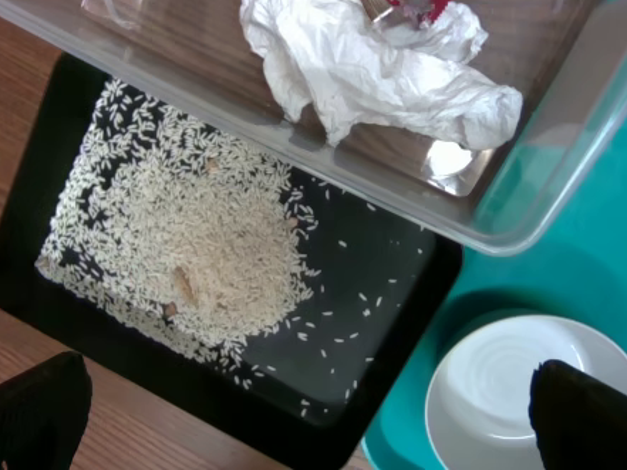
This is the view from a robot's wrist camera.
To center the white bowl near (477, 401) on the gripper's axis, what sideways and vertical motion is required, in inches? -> The alignment correction needed for the white bowl near (477, 401) in the gripper's frame is 4.2 inches right and 6.6 inches down.
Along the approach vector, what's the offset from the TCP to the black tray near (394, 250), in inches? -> The remaining forward travel before the fingers are even with the black tray near (394, 250) is 7.6 inches.
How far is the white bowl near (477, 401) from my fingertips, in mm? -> The white bowl near (477, 401) sits 247 millimetres from the gripper's fingertips.
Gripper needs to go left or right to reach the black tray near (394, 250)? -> From the hand's current position, the black tray near (394, 250) is to the right.
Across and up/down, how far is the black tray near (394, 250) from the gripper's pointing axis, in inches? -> The in-plane displacement from the gripper axis to the black tray near (394, 250) amounts to 2.1 inches right and 3.2 inches down.
